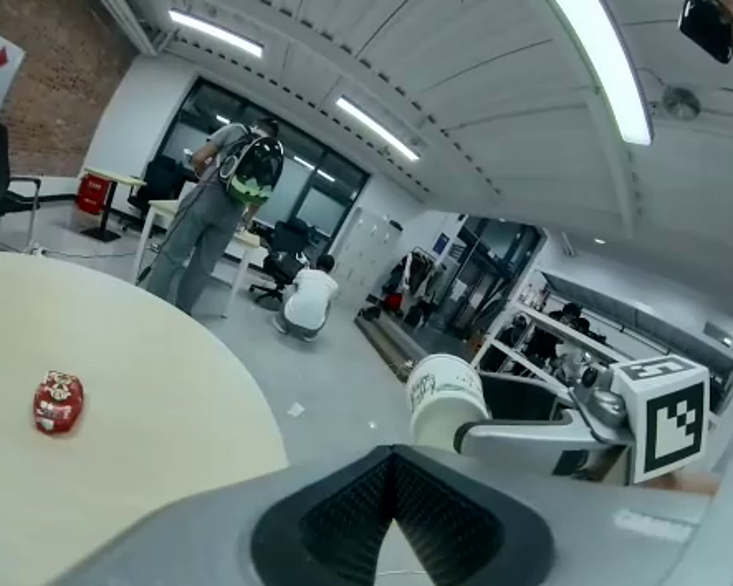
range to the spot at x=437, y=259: 544 cm
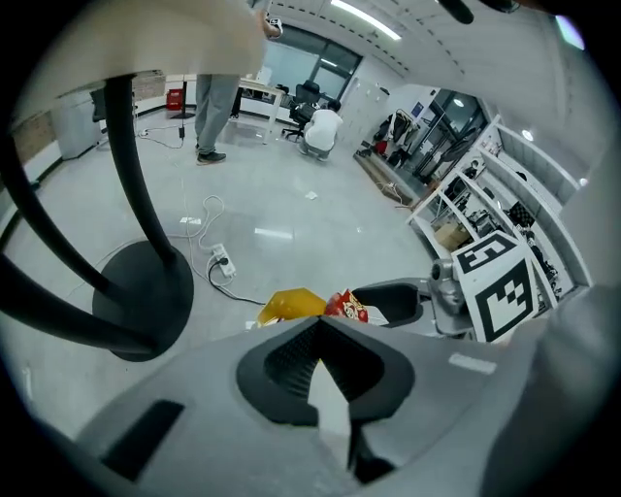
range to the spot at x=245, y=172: 119 cm
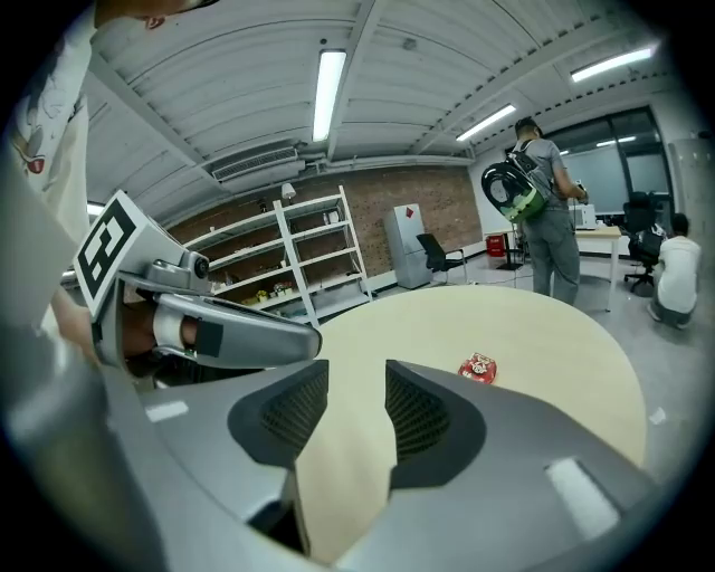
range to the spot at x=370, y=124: 210 cm
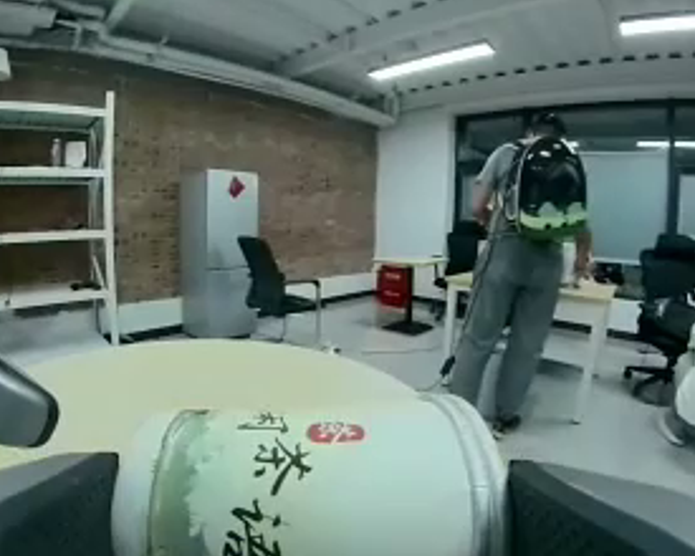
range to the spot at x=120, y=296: 305 cm
